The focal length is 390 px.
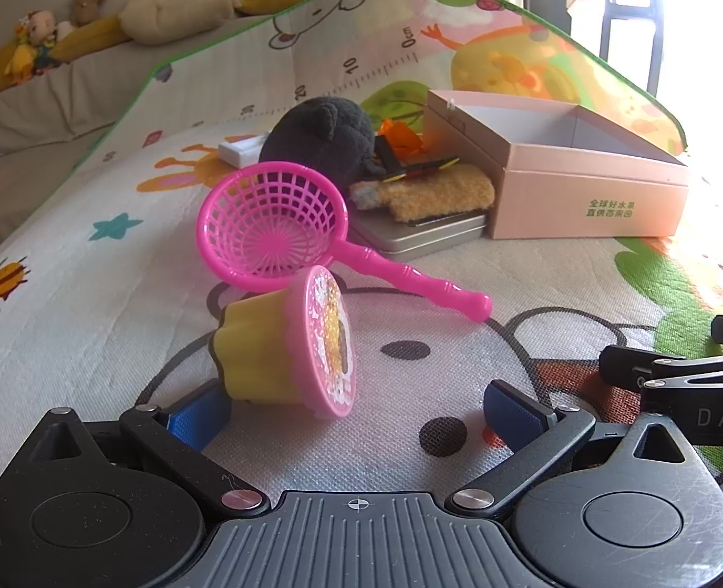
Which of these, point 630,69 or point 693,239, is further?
point 630,69

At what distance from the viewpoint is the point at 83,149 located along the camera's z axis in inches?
33.94

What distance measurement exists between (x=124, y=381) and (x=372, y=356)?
0.116m

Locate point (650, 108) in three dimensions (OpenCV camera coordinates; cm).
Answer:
(42.0, -26.8, 40.8)

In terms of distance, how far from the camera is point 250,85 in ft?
2.109

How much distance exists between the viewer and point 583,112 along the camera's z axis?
1.222 feet

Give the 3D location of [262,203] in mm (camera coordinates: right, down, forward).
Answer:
(-59, -54, 226)

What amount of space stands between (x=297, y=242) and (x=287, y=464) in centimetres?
13.5

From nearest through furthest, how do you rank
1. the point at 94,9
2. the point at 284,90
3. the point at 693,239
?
the point at 693,239
the point at 284,90
the point at 94,9

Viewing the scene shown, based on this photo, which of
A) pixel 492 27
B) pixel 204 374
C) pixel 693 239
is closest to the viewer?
pixel 204 374

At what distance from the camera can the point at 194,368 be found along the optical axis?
6.54 inches

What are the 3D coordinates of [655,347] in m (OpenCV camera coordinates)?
(0.165, 0.031, 0.174)

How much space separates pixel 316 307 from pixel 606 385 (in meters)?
0.139

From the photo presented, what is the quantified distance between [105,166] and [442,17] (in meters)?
0.650

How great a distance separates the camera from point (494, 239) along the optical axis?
0.846ft

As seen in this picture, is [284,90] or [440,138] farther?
[284,90]

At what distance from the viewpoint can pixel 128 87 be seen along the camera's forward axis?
3.255 feet

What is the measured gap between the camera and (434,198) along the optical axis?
9.19 inches

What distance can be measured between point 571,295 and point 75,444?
0.791ft

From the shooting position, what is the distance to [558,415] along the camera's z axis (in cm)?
9.5

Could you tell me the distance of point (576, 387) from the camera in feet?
0.517

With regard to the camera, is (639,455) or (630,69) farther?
(630,69)

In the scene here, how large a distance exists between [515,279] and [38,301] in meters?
0.302
